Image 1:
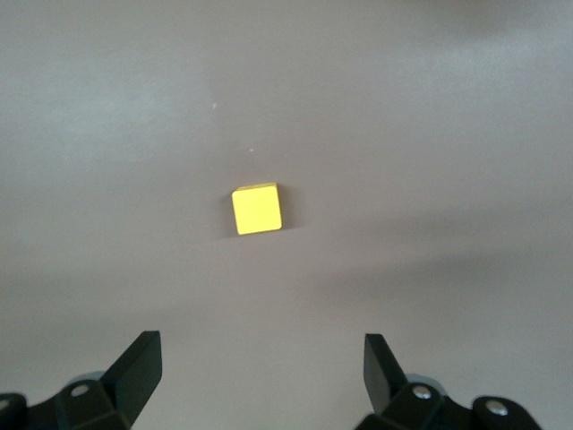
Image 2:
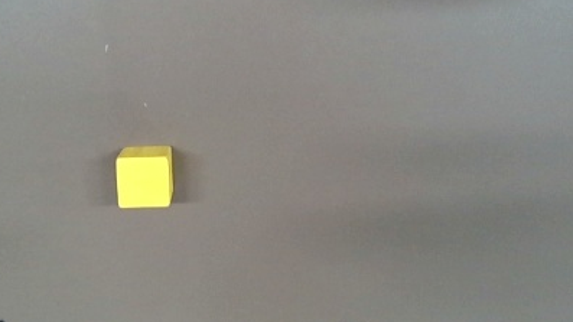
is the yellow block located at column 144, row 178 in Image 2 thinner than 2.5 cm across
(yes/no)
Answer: No
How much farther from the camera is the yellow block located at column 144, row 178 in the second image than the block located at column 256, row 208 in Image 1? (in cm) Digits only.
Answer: 14.0
